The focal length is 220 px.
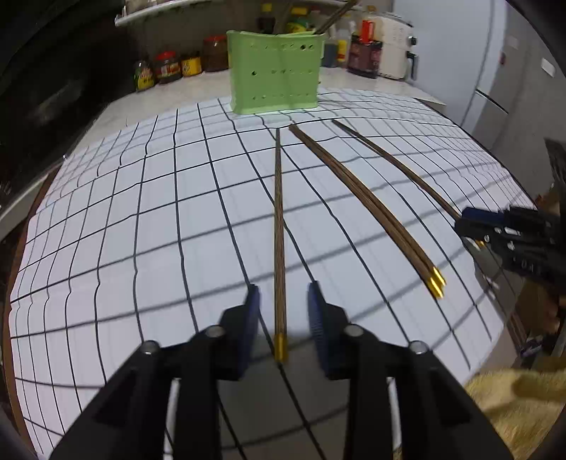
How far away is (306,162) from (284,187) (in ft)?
0.153

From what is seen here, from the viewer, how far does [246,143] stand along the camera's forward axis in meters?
0.235

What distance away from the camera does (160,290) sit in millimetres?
128

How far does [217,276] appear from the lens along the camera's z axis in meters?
0.138

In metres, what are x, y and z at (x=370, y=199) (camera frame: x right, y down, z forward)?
(0.079, -0.035, 0.183)

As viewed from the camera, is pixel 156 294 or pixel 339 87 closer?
pixel 156 294

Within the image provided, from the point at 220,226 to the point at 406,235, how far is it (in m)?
0.151

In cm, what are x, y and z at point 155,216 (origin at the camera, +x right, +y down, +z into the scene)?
(-11.1, -2.0, 16.7)

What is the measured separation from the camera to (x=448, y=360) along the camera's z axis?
0.333ft

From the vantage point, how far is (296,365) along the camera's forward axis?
0.354 feet

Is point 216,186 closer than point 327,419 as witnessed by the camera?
No

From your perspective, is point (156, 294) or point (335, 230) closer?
point (156, 294)

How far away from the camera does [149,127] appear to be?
283 mm

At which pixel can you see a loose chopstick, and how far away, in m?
(279, 241), 0.155 m

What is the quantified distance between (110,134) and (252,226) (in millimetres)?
400

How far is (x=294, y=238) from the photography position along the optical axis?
0.157 metres

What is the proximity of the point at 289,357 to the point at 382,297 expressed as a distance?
73mm

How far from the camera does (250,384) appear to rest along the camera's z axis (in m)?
0.100
